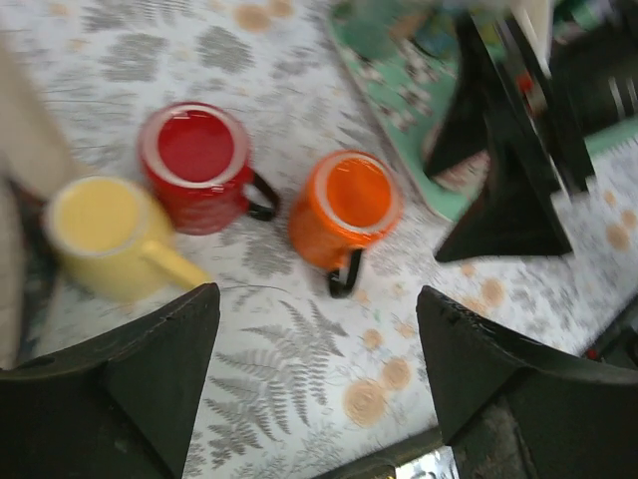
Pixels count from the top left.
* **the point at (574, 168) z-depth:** 0.206 m
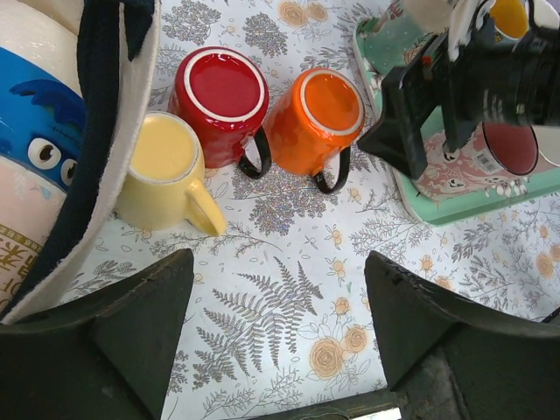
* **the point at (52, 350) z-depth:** 0.059 m
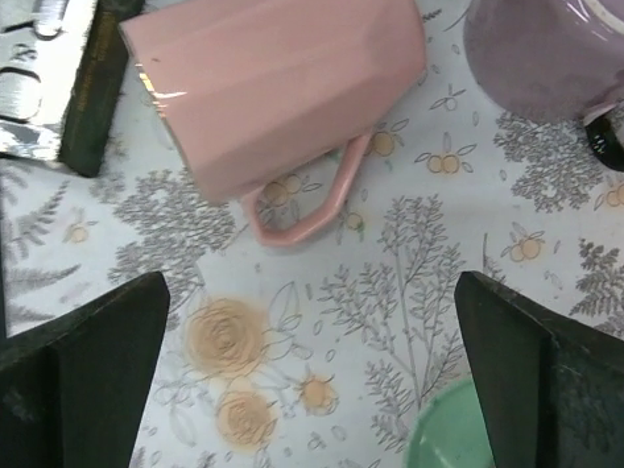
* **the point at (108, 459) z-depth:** 0.110 m
